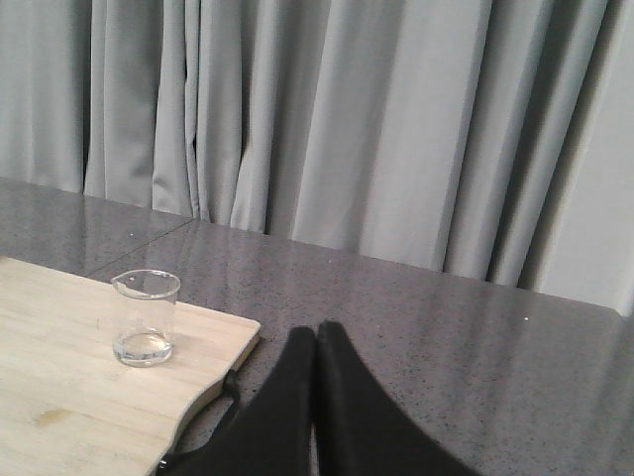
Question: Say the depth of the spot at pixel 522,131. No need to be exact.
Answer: 28 inches

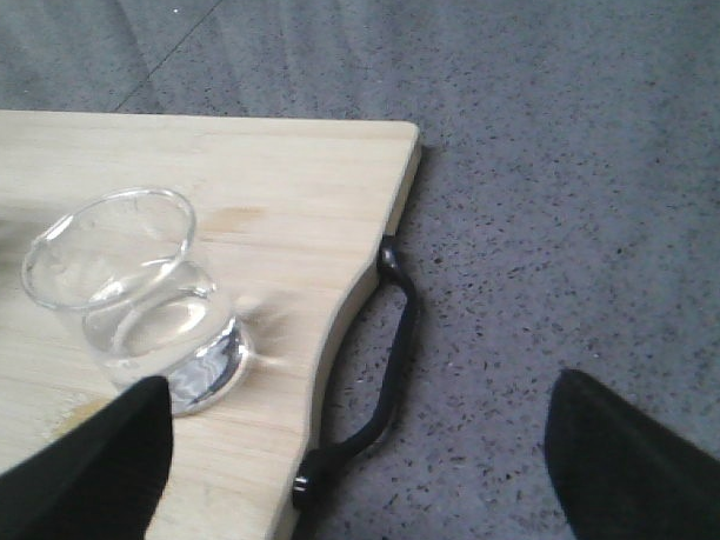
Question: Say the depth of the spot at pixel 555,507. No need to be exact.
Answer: 7 inches

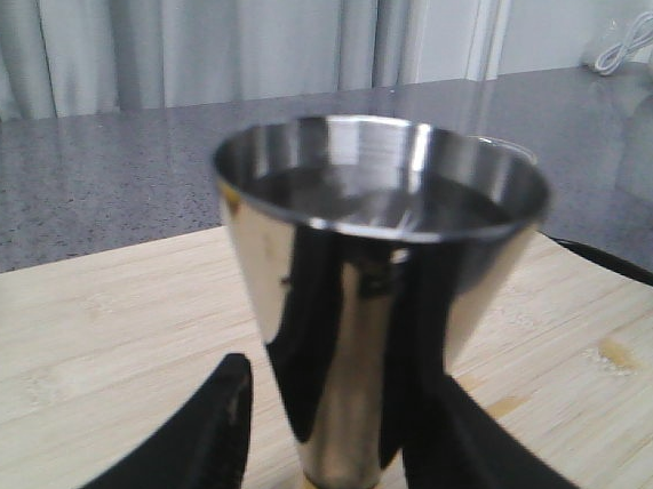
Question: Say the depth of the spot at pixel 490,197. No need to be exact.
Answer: 4 inches

